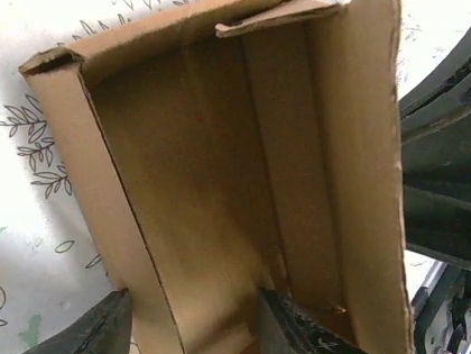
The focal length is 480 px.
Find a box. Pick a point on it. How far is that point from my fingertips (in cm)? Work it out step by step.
Where the fingertips would meet: pixel (200, 301), depth ≈ 14.9 cm
Box: pixel (220, 105), depth ≈ 16.2 cm
Forward = object depth - fingertip depth = 16.2 - 14.9 = 1.3 cm
Right of the fingertips ≈ 0.6 cm
Down from the fingertips ≈ -6.4 cm
Total distance = √(forward² + right² + down²) = √(1.3² + 0.6² + (-6.4)²) = 6.6 cm
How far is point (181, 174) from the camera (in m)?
0.158
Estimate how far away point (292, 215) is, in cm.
18.2
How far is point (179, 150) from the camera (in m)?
0.156
